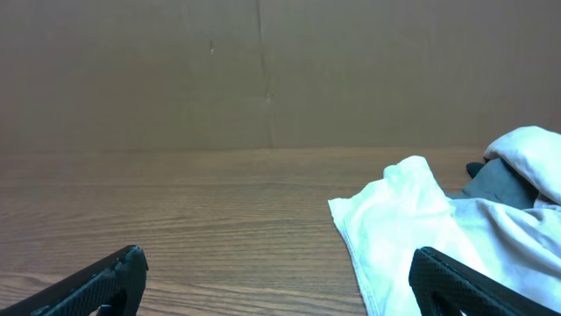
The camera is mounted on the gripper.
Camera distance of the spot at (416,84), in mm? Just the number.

541

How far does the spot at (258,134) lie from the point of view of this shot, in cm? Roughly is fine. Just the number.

63

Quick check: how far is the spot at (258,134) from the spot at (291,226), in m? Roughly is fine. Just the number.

0.29

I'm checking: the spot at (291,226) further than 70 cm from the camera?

No.

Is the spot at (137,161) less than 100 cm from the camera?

Yes.

